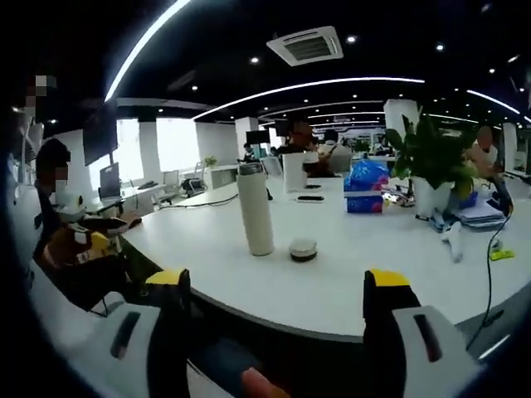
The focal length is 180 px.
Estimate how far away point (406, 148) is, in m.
0.418
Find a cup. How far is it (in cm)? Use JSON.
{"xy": [254, 210], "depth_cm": 37.6}
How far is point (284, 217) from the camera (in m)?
0.633
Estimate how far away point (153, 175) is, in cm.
437.5
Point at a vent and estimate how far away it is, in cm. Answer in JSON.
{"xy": [305, 45], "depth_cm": 191.9}
